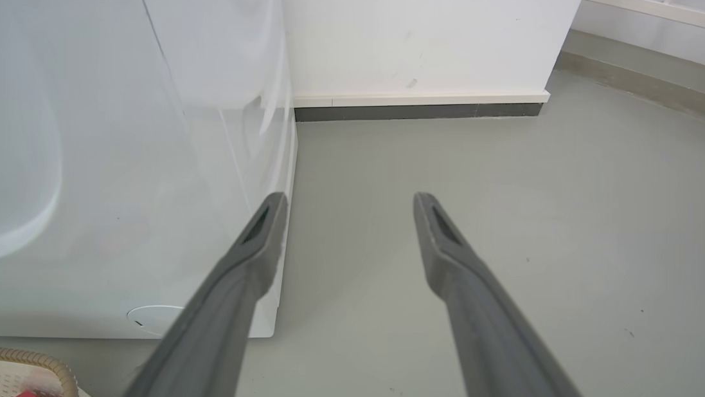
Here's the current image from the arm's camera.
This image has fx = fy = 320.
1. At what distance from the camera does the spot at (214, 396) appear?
0.058 metres
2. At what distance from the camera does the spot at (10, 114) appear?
0.197 metres
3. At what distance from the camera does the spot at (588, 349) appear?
0.471 metres
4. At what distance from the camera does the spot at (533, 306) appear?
0.516 metres
